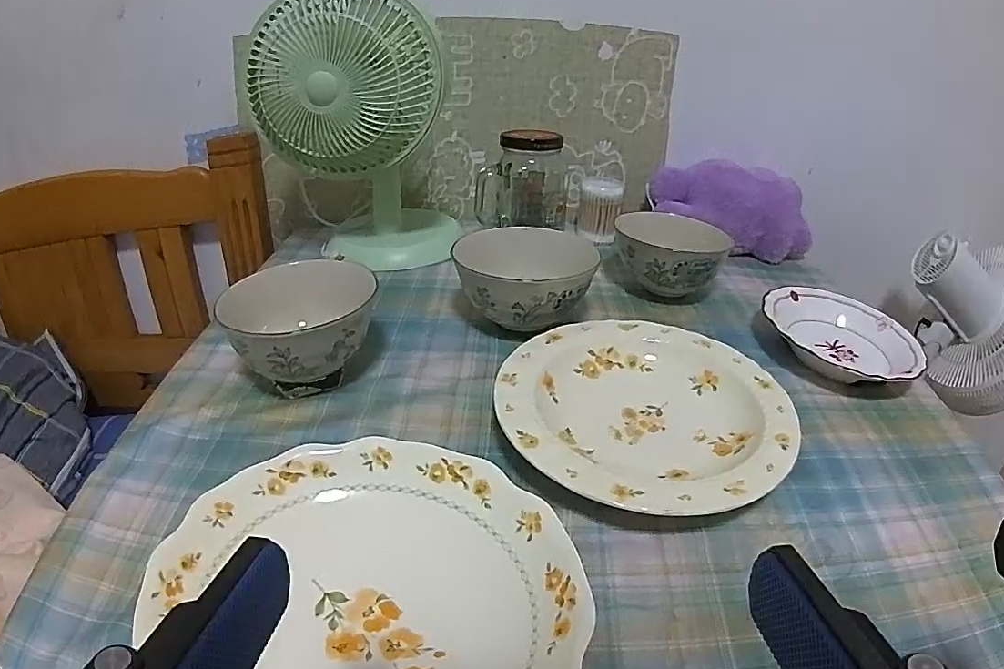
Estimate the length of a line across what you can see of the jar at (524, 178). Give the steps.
True span ≈ 10.5 cm
Opposite edges: (477, 176), (570, 180)
Span in pixels = sqrt((570 - 477)^2 + (180 - 176)^2) = 93 px
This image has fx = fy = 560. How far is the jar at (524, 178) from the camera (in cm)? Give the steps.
Depth = focal length * true span / span in pixels = 560 * 10.5 / 93 = 63.2 cm
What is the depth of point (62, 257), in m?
0.711
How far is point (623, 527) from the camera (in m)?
0.311
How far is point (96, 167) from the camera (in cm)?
66.4
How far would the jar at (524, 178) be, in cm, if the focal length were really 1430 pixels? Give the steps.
Depth = focal length * true span / span in pixels = 1430 * 10.5 / 93 = 161.5 cm
